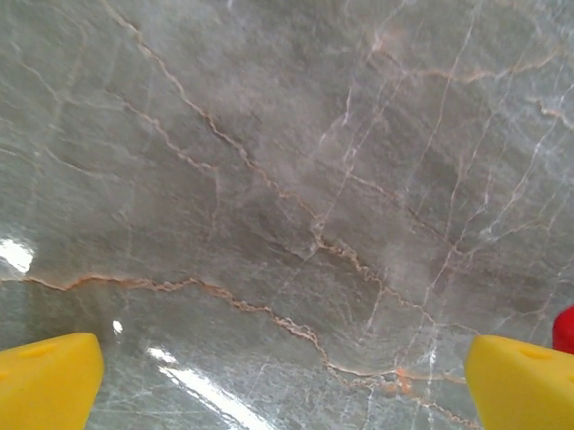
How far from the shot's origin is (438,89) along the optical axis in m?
0.109

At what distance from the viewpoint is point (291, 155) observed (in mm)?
102

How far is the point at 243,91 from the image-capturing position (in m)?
0.097

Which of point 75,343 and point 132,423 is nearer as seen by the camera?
point 75,343

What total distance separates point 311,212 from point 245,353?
4.6 centimetres

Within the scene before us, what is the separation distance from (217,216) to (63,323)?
5.0 cm

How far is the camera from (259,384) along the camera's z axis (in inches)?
4.38

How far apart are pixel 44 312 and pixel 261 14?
9.6 centimetres

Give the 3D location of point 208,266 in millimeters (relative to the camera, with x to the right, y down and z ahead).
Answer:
(-22, 14, 102)

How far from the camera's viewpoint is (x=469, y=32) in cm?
10.8

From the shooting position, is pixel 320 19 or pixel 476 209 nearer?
pixel 320 19

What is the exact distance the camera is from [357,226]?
0.361ft

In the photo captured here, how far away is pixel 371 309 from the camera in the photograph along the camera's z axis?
11.6 cm

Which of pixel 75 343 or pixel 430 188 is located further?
pixel 430 188

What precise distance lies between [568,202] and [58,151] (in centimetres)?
15.7

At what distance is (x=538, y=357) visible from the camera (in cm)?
7.8

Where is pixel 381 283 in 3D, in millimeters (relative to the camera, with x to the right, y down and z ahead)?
(29, 21, 115)

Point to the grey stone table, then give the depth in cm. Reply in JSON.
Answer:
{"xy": [265, 178], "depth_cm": 10.2}
